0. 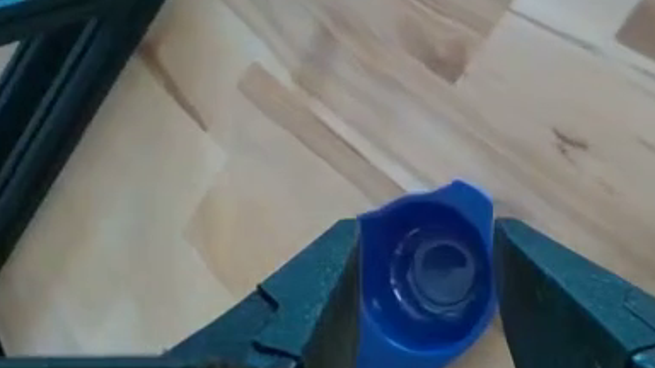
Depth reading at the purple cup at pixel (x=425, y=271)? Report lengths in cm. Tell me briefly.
Looks like 20.2 cm.
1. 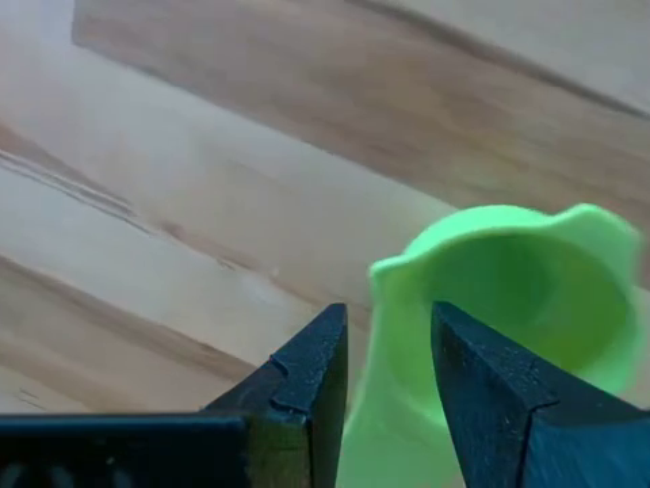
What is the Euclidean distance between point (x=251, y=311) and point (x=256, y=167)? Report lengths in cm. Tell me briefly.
Around 5.4 cm, point to point.
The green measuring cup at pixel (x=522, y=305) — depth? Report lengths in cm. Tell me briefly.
Approximately 12.8 cm.
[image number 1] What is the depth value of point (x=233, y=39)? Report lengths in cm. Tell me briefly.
The depth is 12.7 cm.
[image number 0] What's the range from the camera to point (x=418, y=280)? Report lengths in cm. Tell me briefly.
20.4 cm.
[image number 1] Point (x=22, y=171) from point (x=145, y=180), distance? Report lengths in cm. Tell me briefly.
Somewhere around 4.9 cm.
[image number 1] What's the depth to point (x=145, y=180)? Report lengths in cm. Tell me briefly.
Point (x=145, y=180) sits about 15.2 cm away.
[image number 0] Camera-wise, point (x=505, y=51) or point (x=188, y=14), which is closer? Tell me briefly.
Point (x=505, y=51) is nearer.
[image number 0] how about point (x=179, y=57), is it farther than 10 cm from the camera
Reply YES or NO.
YES
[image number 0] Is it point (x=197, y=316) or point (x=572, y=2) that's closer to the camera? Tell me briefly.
Point (x=572, y=2) is nearer.
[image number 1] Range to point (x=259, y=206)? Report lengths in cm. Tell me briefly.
Somewhere near 14.6 cm.
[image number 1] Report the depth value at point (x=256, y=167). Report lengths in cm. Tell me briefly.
Point (x=256, y=167) sits about 14.1 cm away.
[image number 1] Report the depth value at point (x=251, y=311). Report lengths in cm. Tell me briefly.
The depth is 16.3 cm.
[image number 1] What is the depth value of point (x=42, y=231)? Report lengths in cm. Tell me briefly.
Estimated at 17.1 cm.
